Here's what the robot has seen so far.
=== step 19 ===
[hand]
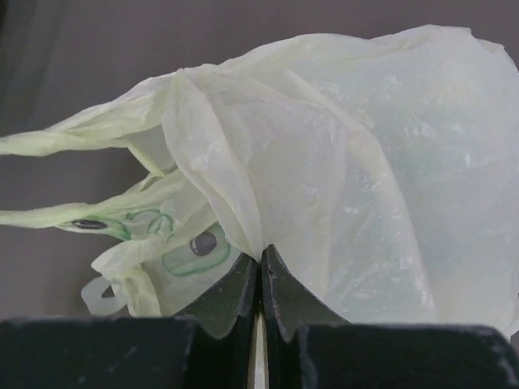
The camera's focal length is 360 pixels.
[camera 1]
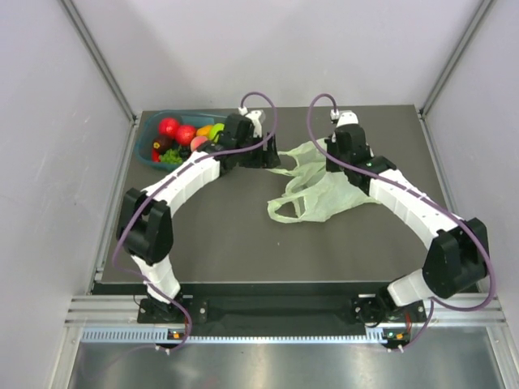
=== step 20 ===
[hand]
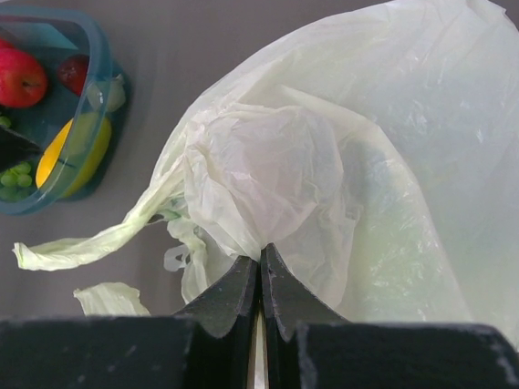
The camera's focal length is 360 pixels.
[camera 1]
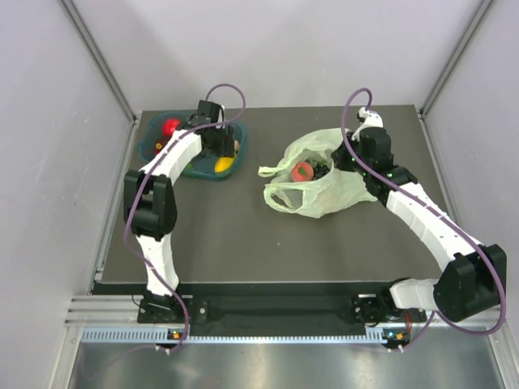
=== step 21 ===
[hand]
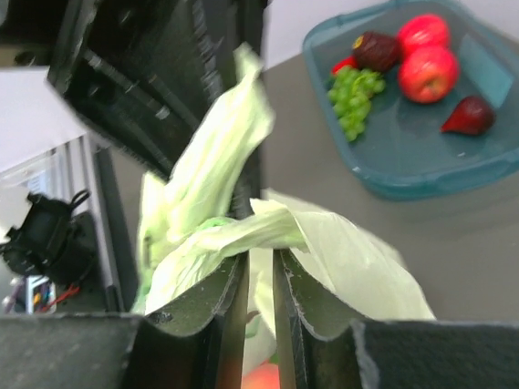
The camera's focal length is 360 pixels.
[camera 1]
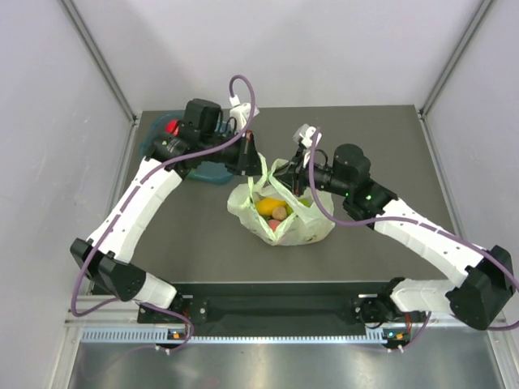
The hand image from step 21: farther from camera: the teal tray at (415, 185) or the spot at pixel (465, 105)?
spot at pixel (465, 105)
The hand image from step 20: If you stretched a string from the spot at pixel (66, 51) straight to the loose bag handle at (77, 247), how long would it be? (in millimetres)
371
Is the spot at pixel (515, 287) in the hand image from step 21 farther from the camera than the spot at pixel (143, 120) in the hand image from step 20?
No
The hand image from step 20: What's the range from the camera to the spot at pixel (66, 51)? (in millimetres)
494
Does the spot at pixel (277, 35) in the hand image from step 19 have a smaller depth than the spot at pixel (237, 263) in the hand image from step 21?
No
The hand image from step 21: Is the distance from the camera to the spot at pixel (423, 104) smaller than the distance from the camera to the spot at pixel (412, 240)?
No
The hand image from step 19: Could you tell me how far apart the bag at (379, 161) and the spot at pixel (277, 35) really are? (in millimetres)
158
